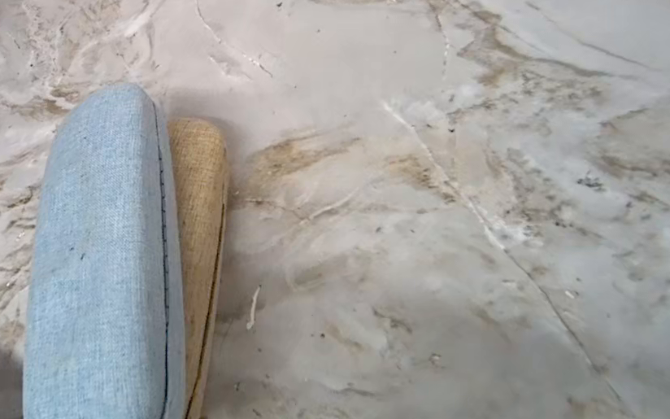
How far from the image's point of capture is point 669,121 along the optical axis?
270mm

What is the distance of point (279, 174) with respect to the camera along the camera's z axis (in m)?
0.277

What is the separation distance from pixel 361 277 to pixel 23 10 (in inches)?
12.76

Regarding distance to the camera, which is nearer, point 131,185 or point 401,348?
point 131,185

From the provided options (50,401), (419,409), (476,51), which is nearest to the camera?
(50,401)

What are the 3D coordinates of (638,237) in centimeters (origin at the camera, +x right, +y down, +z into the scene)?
(10.6, 0.9, 24.8)

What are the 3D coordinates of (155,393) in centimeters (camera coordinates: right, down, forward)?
(-5.8, 5.5, 17.0)

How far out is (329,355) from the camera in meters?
0.234

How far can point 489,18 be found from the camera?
307mm

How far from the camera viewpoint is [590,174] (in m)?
0.261

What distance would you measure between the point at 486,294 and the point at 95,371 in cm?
15.2

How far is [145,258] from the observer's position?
0.613 feet

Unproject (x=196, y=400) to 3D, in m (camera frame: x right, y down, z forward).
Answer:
(-0.055, 0.071, 0.215)

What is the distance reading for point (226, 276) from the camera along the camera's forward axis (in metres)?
0.254

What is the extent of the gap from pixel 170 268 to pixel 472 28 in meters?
0.197

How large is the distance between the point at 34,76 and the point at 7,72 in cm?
2.7

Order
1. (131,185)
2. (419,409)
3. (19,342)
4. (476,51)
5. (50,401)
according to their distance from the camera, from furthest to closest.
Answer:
(476,51), (19,342), (419,409), (131,185), (50,401)

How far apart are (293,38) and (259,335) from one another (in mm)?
163

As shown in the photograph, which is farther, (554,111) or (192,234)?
(554,111)

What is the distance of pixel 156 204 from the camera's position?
0.674 feet

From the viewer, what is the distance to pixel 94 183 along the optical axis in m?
0.203

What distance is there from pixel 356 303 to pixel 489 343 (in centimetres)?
4.9

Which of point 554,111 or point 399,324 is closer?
point 399,324
